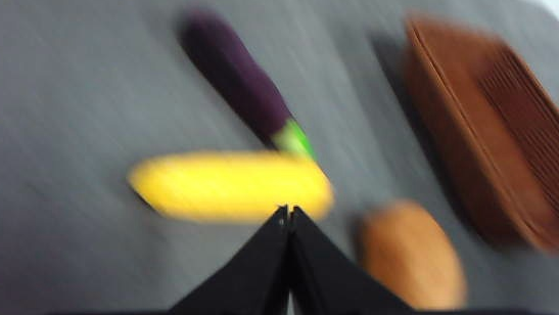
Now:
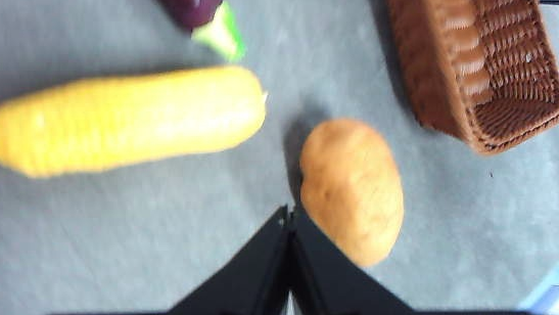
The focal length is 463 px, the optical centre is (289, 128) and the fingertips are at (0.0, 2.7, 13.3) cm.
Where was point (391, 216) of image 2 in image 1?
[450, 279]
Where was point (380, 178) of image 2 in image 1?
[434, 245]
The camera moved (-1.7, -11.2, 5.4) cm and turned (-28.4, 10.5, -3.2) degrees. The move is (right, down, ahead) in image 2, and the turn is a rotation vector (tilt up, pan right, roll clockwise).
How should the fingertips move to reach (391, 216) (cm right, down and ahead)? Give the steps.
Same point in image 1: (450, 279)
Lens distortion: small
Corrected for the turn = (450, 279) rotated by (28.4, -10.5, 3.2) degrees = (353, 47)
Disparity in y = 47 - 216 = -169 px
Pixels from centre = 47 - 128 = -81 px
Depth = (focal length · move down - pixels from centre · move ahead) / disparity = (463 · (-11.2) - (-81) · 5.4) / (-169) = (-5185.6 - (-437.4)) / (-169) = -4748.2 / (-169) = 28.1 cm
Right of the camera = (x - centre x) · depth / focal length = (391 - 289) · 28.1 / 463 = 6.2 cm
Down from the camera = (y - centre y) · depth / focal length = (216 - 128) · 28.1 / 463 = 5.3 cm
From the fingertips = (right, down, depth) - fingertips = (6.2, 5.3, 28.1) - (0.0, 2.7, 13.3) = (6.2, 2.6, 14.8) cm
Would the fingertips close on that exact spot? no
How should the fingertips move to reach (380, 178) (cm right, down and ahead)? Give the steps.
Same point in image 1: (434, 245)
Lens distortion: small
Corrected for the turn = (434, 245) rotated by (28.4, -10.5, 3.2) degrees = (343, 15)
Disparity in y = 15 - 178 = -163 px
Pixels from centre = 15 - 128 = -113 px
Depth = (focal length · move down - pixels from centre · move ahead) / disparity = (463 · (-11.2) - (-113) · 5.4) / (-163) = (-5185.6 - (-610.2)) / (-163) = -4575.4 / (-163) = 28.1 cm
Right of the camera = (x - centre x) · depth / focal length = (380 - 289) · 28.1 / 463 = 5.5 cm
Down from the camera = (y - centre y) · depth / focal length = (178 - 128) · 28.1 / 463 = 3.0 cm
From the fingertips = (right, down, depth) - fingertips = (5.5, 3.0, 28.1) - (0.0, 2.7, 13.3) = (5.5, 0.3, 14.8) cm
Would the fingertips close on that exact spot? no
